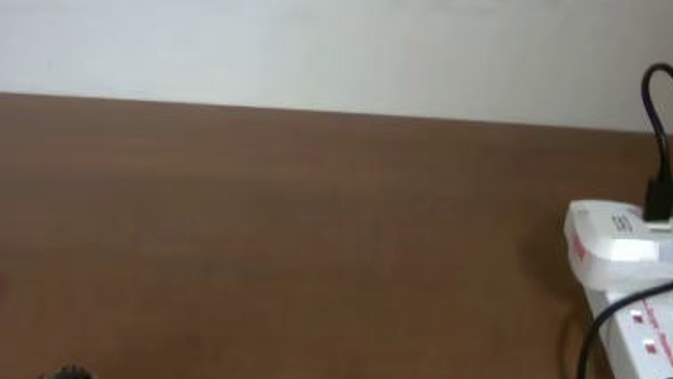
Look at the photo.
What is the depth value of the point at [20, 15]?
Depth: 0.595 m.

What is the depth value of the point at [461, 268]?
Depth: 0.386 m.

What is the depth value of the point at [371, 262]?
Depth: 0.392 m.

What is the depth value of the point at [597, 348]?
Depth: 0.323 m.

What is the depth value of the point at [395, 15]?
Depth: 0.548 m.

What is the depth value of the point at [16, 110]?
Depth: 0.603 m.

